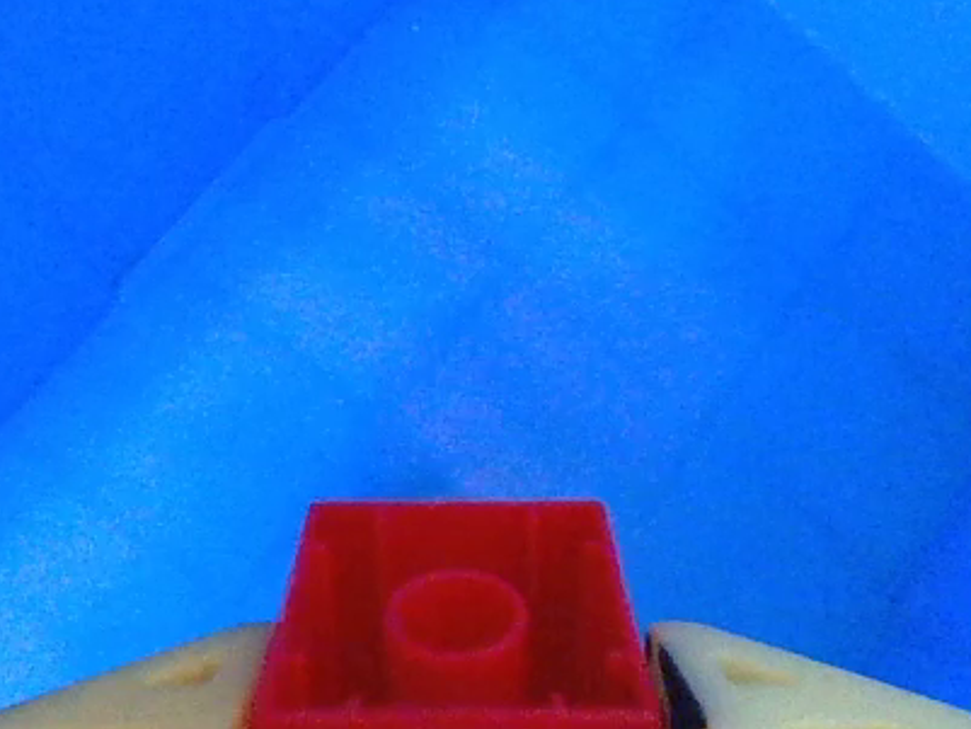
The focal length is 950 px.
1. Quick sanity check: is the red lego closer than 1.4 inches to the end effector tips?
Yes
